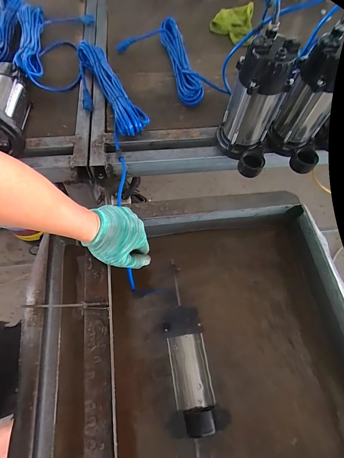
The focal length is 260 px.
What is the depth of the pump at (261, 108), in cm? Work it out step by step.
Endpoints: (277, 24), (230, 158)
Real size ≈ 29.9 cm
Size in the image = √((277 − 230)² + (158 − 24)²) = 142 px
Depth = focal length × real size ÷ size in the image = 260 × 29.9 ÷ 142 = 54.7 cm
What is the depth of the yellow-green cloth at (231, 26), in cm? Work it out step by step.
Endpoints: (209, 23), (252, 23)
Real size ≈ 14.9 cm
Size in the image = 252 − 209 = 43 px
Depth = focal length × real size ÷ size in the image = 260 × 14.9 ÷ 43 = 90.1 cm
